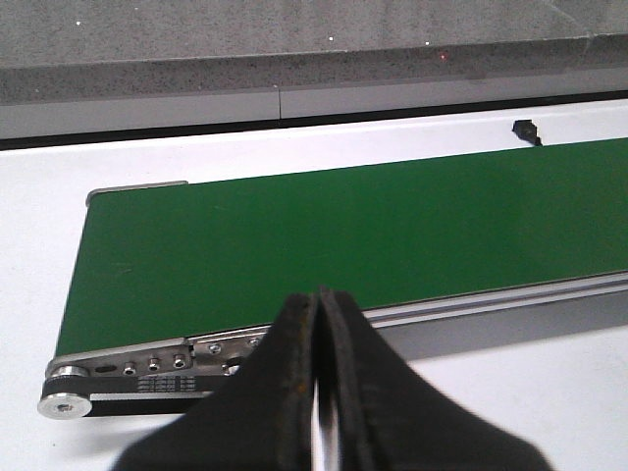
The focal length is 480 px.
Estimate, in the real 3D scene, the distance from the surface at <404, 350> to the surface at <97, 198>. (in centimeters) Reply in plain English. -> The distance separating the surface at <404, 350> and the surface at <97, 198> is roughly 26.9 cm.
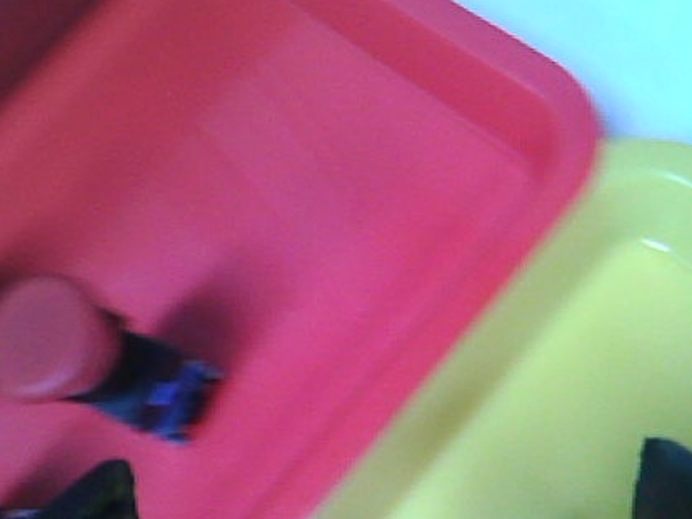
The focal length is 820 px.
Estimate, in the real 3D scene, the distance from the surface at <439, 398> to the surface at <74, 115>. (in centimeters) Reply in plain English. -> The distance separating the surface at <439, 398> and the surface at <74, 115> is roughly 20.8 cm.
